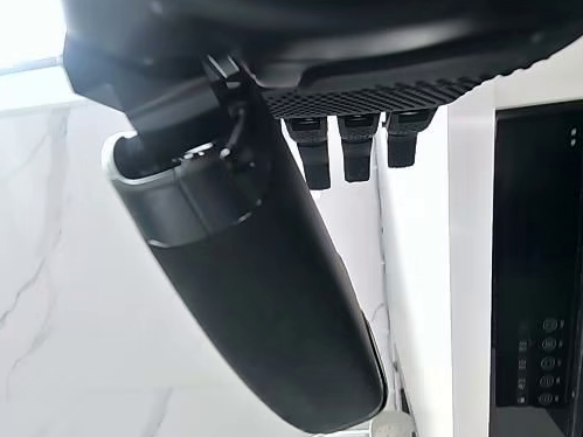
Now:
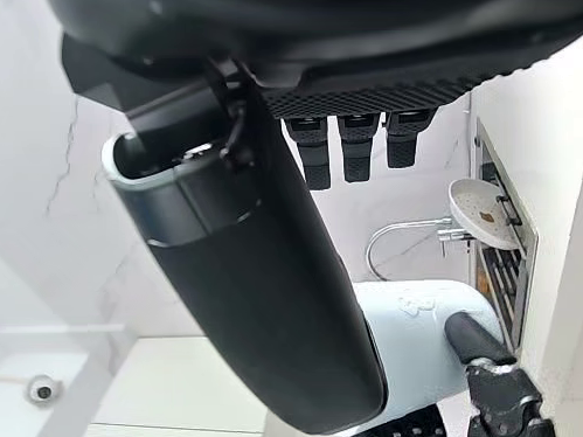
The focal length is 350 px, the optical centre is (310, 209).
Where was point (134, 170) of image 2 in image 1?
on the gripper
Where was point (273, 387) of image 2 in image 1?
on the gripper
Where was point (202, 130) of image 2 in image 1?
on the gripper
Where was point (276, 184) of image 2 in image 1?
on the gripper
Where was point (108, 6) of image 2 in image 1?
on the gripper
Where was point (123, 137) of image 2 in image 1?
on the gripper
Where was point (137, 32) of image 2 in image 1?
on the gripper
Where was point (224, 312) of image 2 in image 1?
on the gripper
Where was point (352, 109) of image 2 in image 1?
on the gripper
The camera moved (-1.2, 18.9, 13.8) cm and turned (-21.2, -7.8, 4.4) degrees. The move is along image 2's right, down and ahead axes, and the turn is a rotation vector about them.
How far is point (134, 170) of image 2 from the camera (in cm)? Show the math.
In image 1: it moves with the camera, so can't triangulate
Depth by eye ≈ 6.1 cm
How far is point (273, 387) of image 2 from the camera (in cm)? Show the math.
In image 1: it moves with the camera, so can't triangulate
Depth by eye ≈ 8.2 cm
